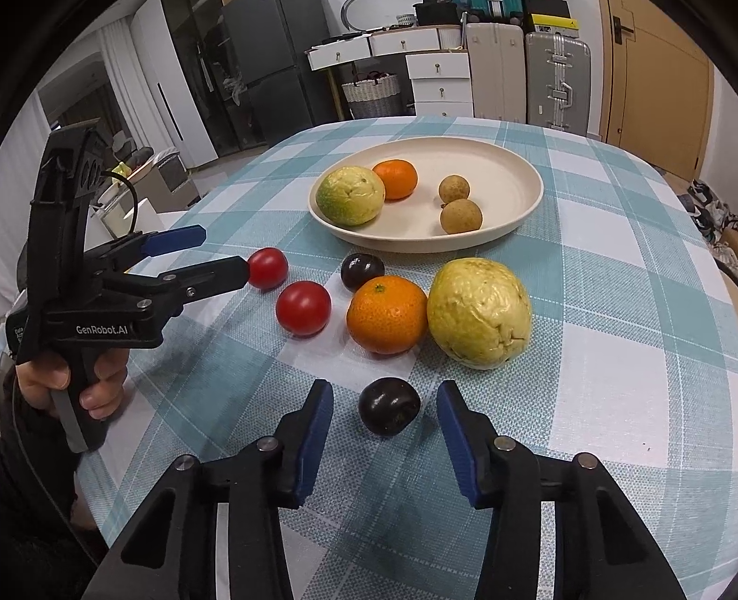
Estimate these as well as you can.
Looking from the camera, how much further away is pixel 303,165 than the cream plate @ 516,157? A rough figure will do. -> About 16 centimeters
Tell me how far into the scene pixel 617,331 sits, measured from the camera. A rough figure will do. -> About 13 centimeters
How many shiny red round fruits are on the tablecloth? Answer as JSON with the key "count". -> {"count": 2}
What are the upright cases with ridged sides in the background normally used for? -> They are normally used for carrying clothes and belongings when travelling.
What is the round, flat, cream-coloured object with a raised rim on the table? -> It is a plate.
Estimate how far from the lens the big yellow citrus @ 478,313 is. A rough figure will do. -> About 11 centimeters
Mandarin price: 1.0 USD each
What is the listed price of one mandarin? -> 1.0 USD
